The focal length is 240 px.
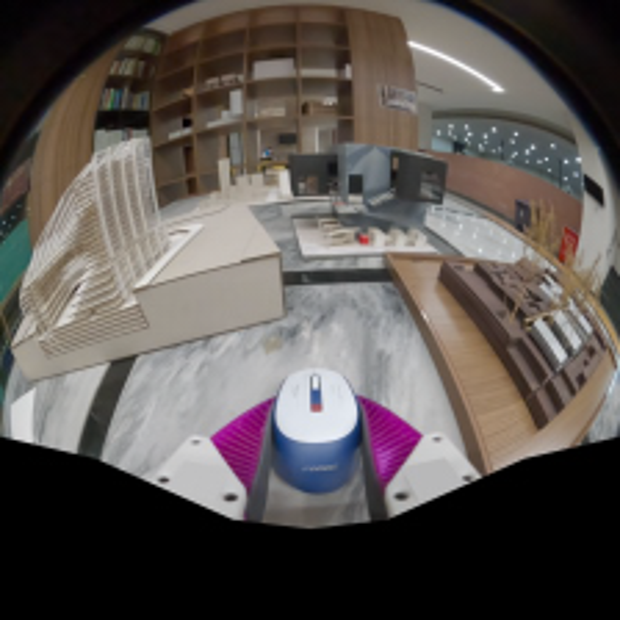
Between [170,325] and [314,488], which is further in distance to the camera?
[170,325]

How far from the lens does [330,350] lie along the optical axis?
0.850 feet

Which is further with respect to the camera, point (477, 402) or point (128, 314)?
point (128, 314)

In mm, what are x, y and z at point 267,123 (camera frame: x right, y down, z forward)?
(-465, -1993, 1985)

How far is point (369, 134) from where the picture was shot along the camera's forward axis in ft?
6.242

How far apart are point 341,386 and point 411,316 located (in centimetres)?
20.1

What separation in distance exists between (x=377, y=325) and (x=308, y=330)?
0.280ft

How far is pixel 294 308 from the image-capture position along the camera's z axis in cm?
32.0

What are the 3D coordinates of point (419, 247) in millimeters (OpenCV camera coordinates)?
(229, -129, 462)

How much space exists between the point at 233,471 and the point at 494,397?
24.2 centimetres

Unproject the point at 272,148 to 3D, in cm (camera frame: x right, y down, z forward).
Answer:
(-100.3, -427.4, 533.0)

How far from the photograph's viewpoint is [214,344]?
266 mm

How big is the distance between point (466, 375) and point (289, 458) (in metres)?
0.198

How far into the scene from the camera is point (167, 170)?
215.2 centimetres

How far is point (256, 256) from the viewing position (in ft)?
0.807

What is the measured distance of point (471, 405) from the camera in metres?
0.166

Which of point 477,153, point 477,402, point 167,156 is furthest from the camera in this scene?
point 477,153

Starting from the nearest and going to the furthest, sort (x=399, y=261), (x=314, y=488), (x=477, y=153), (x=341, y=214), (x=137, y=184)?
1. (x=314, y=488)
2. (x=137, y=184)
3. (x=399, y=261)
4. (x=341, y=214)
5. (x=477, y=153)

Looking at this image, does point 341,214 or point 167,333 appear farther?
point 341,214

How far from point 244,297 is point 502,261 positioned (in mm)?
615

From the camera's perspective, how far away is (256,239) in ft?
0.942

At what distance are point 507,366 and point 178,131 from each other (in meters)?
2.942

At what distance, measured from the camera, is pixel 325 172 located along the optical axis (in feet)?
1.511
